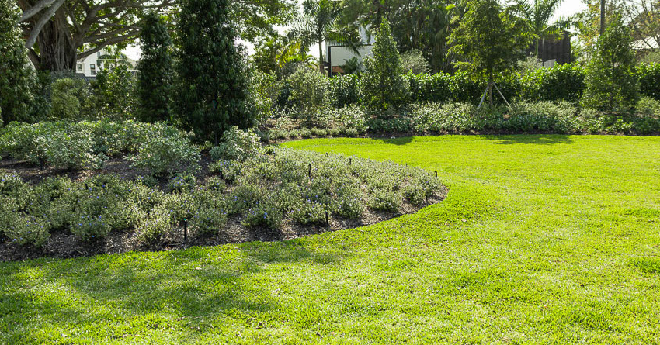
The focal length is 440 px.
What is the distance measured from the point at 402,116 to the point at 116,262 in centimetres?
1468

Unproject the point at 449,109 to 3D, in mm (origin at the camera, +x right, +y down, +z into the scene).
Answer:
(4847, -2542, 18231)

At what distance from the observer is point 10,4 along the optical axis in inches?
435

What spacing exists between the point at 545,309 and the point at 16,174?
7810 mm

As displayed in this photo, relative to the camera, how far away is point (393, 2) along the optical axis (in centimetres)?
3182

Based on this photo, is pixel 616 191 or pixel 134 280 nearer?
pixel 134 280

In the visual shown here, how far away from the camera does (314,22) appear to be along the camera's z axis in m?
34.8

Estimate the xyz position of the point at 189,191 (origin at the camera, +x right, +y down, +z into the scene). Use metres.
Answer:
(-2.19, 0.30, 6.85)

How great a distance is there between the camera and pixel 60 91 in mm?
16278

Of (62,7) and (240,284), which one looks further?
(62,7)

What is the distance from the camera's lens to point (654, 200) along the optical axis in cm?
669

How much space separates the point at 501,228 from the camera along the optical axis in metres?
5.67

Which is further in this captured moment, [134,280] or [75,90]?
[75,90]

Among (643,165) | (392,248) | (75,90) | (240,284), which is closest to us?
(240,284)

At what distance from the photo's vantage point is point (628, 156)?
33.4 ft

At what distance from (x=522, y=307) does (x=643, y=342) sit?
0.82 m

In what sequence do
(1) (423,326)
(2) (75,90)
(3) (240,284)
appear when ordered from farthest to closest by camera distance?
(2) (75,90), (3) (240,284), (1) (423,326)

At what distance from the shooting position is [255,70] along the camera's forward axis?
12.7m

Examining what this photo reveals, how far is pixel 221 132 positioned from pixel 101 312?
7136mm

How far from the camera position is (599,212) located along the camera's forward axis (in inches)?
244

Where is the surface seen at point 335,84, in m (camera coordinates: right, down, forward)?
(0.27, -4.27, 21.71)

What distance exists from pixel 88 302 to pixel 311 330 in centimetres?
198

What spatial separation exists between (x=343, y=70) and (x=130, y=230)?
34.6 m
